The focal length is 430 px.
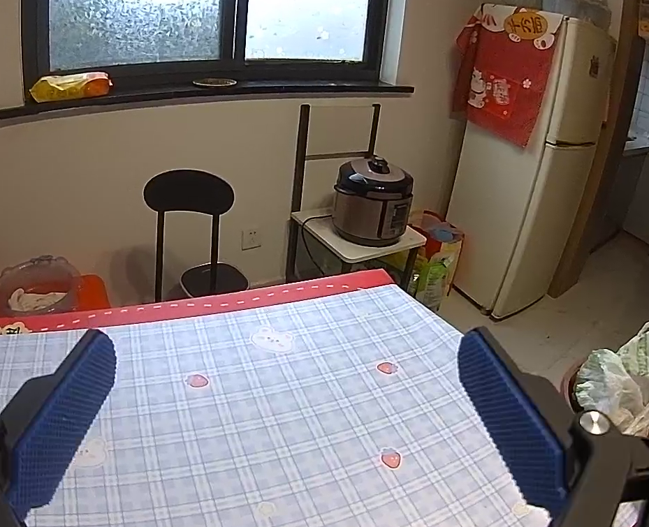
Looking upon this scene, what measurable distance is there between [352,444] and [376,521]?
11.0 centimetres

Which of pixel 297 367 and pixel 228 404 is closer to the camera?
pixel 228 404

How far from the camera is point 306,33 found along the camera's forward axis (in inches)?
58.31

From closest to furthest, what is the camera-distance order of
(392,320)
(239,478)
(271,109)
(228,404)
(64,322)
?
(239,478), (228,404), (64,322), (392,320), (271,109)

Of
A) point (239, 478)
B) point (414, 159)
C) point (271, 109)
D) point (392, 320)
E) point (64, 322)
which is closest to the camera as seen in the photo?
point (239, 478)

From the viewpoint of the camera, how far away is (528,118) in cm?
148.3

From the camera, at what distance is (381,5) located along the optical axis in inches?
61.37

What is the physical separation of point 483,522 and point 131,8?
150.4 centimetres

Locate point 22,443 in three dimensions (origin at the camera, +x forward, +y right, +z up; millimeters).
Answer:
(64, -57, -37)

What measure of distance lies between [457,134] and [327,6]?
2.956 ft

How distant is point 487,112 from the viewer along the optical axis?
1.641m

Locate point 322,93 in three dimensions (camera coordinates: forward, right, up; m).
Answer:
(1.496, -0.001, 0.622)

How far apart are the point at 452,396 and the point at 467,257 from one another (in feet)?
4.842

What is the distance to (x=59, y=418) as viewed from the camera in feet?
0.258

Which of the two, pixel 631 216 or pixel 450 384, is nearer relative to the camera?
pixel 450 384

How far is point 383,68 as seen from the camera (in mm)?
1697

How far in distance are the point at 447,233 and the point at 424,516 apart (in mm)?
1631

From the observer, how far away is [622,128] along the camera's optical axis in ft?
5.462

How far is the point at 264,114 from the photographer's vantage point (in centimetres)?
141.6

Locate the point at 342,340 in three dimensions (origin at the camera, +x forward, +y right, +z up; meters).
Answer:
(0.655, 0.029, -0.118)

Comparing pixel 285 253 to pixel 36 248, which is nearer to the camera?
pixel 36 248

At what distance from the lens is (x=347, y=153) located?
1689 millimetres

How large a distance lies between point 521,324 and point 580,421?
2.009 m
